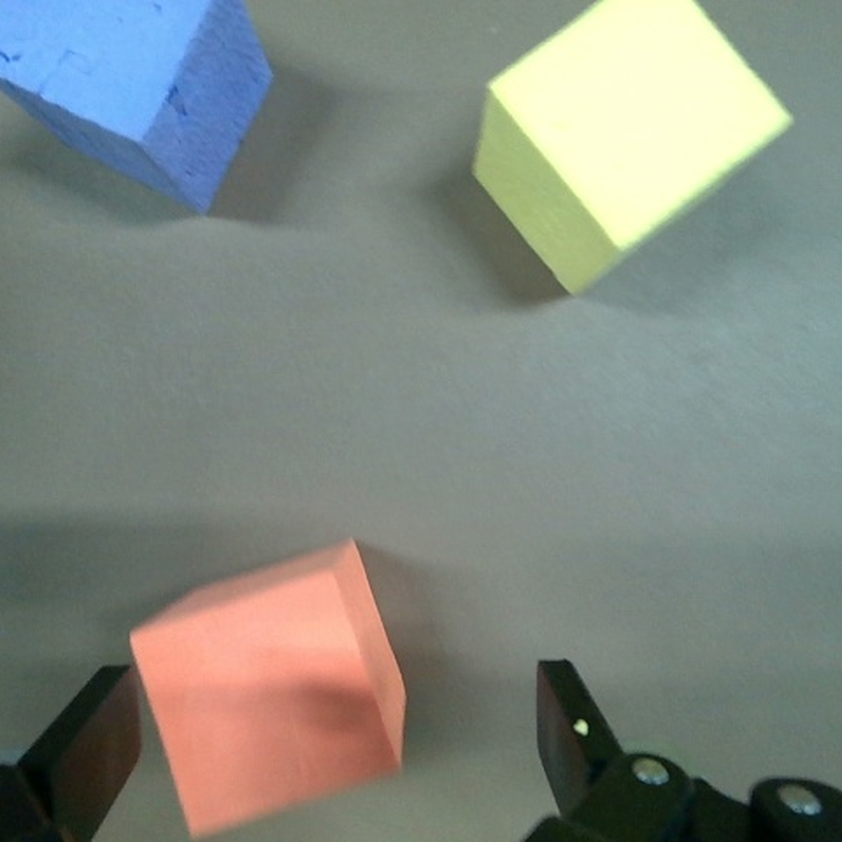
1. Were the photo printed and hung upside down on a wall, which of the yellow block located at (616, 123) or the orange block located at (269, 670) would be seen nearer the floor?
the yellow block
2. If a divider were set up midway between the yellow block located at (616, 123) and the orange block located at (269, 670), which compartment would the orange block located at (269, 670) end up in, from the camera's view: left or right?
left
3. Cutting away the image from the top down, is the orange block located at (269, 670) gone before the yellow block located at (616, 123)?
no
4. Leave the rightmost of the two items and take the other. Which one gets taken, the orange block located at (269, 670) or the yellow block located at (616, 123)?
the orange block
